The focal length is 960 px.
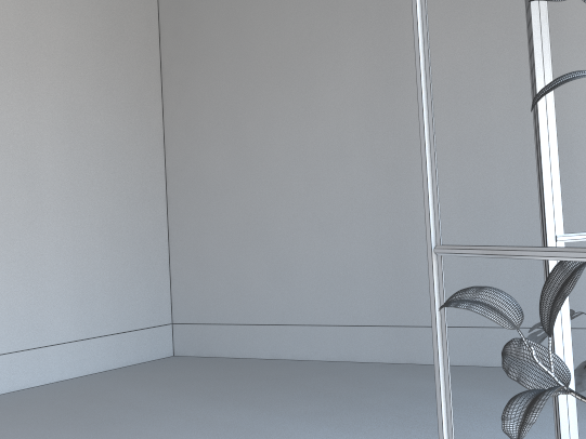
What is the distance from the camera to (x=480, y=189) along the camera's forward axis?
7719 millimetres

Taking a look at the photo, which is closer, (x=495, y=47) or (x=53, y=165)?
(x=495, y=47)

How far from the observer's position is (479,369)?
7628 millimetres

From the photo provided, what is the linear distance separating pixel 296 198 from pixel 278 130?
0.66 metres

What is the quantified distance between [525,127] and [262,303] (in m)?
3.00

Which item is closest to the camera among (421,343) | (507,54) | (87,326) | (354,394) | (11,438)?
(11,438)

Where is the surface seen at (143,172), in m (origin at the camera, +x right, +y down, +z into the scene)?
(-1.44, -0.46, 9.36)

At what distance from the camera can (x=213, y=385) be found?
7668 millimetres

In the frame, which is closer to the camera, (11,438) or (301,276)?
(11,438)

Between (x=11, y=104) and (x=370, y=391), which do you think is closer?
(x=370, y=391)

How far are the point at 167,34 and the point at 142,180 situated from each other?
4.92 ft

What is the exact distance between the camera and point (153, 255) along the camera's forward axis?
30.9ft

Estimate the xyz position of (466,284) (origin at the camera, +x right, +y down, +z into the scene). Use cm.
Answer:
(141, 53, 782)

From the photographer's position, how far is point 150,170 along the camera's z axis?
9425 millimetres

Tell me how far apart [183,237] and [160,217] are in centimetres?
30

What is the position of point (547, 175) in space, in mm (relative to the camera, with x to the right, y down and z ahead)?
(650, -112, 2426)

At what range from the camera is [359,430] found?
18.7 feet

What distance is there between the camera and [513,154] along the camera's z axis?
755cm

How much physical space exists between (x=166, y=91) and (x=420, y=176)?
2.96 m

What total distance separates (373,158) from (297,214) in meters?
0.93

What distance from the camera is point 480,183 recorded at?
25.3ft

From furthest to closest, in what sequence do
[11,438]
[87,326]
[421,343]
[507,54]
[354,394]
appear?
[87,326] > [421,343] > [507,54] > [354,394] > [11,438]

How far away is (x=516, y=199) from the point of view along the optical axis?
755 centimetres
